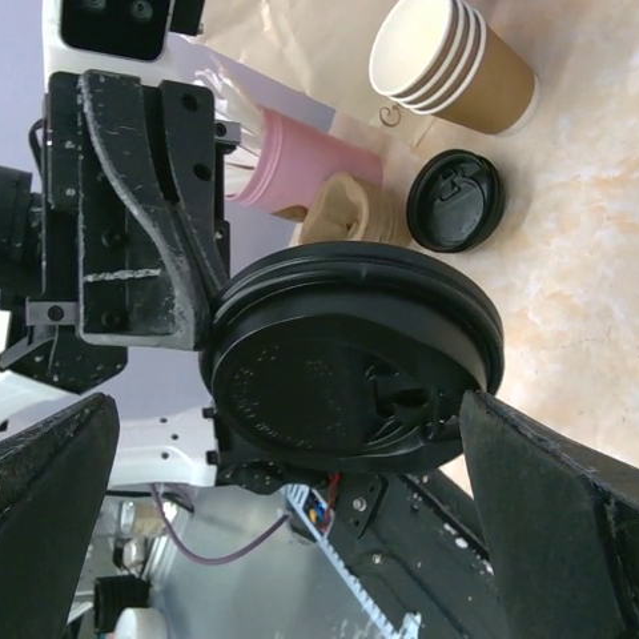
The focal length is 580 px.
Counting everything to the gripper's right as seen by the camera, is the black lid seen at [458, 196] one of the things counted?

yes

If the gripper shifted slightly right, as seen from its camera, would its distance to the black lid become smaller or larger?

smaller

If a horizontal line swept up the image from its bottom edge, which would it touch first, the cup or the black lid?

the black lid

